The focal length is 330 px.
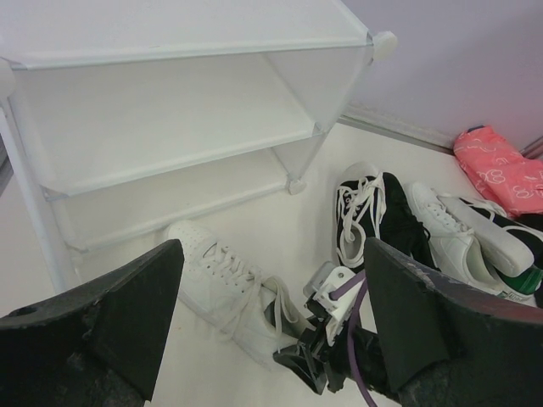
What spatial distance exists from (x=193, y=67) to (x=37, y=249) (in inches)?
14.02

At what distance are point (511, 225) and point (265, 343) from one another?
475 mm

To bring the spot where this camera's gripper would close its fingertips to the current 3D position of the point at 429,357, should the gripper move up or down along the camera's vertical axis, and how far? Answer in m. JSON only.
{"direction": "down", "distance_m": 0.021}

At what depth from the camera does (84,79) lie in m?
0.453

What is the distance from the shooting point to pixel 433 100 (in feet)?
2.657

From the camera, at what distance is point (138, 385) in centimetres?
10.1

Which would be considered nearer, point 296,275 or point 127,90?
point 127,90

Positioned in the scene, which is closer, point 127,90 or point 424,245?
point 127,90

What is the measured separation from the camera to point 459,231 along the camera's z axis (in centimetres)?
61.2

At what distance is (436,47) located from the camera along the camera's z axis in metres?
0.692

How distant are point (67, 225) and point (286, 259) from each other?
34.2 centimetres

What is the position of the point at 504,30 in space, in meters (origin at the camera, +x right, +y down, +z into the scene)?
(0.456, -0.344, 0.656)

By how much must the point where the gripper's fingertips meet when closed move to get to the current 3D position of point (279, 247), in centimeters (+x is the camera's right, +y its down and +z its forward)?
(0.7, 5.9, 43.8)

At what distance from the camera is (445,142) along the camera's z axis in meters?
0.909

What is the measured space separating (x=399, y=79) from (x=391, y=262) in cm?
75.8

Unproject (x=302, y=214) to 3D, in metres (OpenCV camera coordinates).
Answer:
(0.049, 0.023, 0.638)

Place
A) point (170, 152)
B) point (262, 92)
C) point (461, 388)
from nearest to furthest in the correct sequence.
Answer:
point (461, 388), point (170, 152), point (262, 92)

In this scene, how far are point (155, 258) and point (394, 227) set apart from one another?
1.780ft

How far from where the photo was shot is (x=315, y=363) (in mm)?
363

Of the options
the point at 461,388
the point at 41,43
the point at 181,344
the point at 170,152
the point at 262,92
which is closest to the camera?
the point at 461,388

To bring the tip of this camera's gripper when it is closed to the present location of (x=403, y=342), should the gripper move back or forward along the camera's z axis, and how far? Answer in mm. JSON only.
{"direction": "back", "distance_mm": 46}

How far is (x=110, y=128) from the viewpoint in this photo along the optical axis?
0.418m

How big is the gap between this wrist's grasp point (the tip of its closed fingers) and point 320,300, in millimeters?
199

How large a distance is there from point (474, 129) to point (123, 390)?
1.010 metres

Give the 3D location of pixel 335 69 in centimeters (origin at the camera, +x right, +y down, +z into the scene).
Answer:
(8.5, -19.5, 48.0)

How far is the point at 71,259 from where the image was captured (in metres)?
0.466

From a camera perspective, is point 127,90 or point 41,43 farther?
point 127,90
